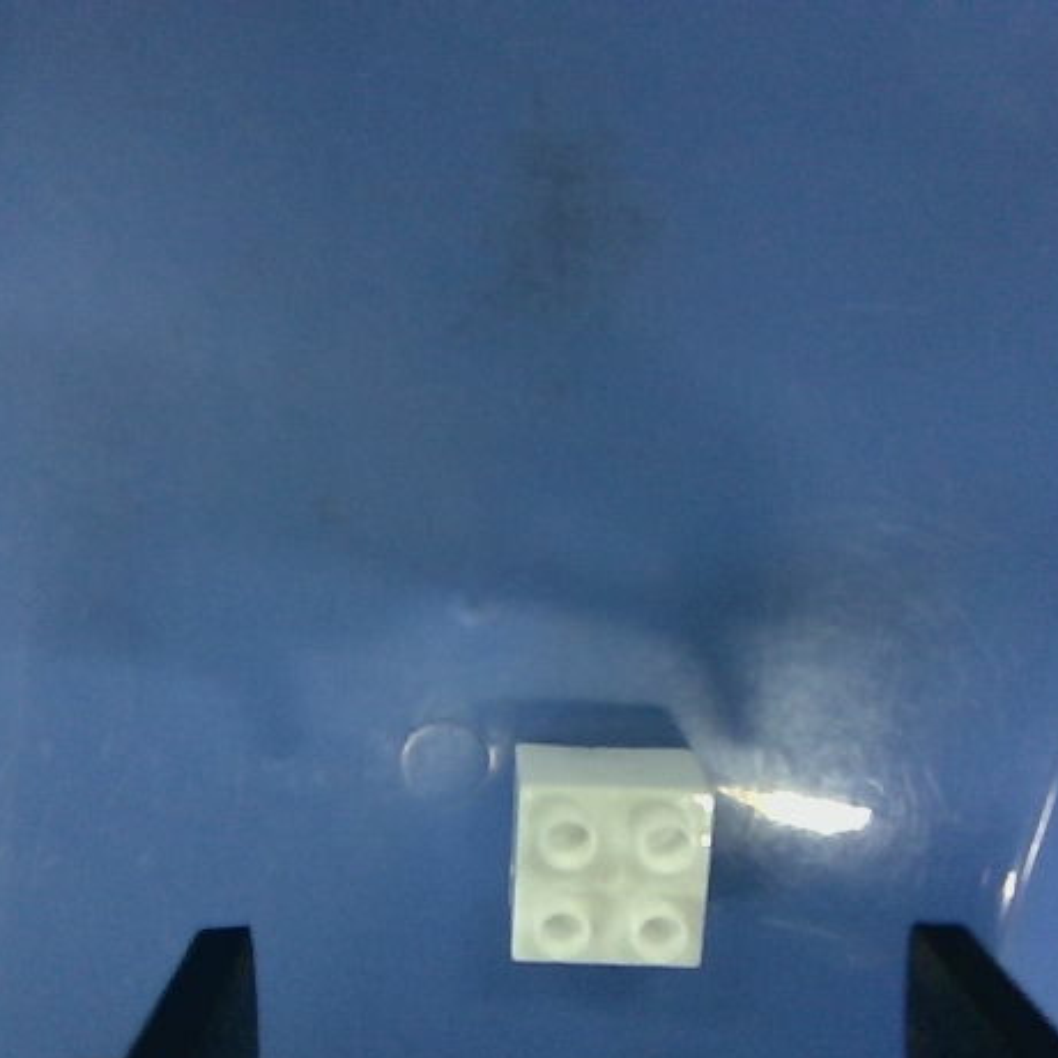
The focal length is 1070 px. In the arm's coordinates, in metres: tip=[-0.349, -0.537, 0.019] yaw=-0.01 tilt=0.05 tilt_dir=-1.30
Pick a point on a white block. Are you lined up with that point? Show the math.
White block: pixel (608, 859)
Going straight down, the gripper lands at: (578, 896)
Error right in the image ≈ 0.005 m
Error up in the image ≈ 0.006 m
Image right, in the arm's axes = (cos(yaw), sin(yaw)) = (cos(-0.01), sin(-0.01)) = (1.000, -0.010)
Image up, in the arm's axes = (-sin(yaw), cos(yaw)) = (0.010, 1.000)
Move = error right × image right + error up × image up = 0.005 × (1.000, -0.010) + 0.006 × (0.010, 1.000) = (0.005, 0.006) m
Goal = tip + move = (-0.349, -0.537) + (0.005, 0.006) = (-0.344, -0.531) m
Distance to move = √(0.005² + 0.006²) = 0.008 m
Lined up (within 0.02 m)? 0.008 < 0.02, so yes
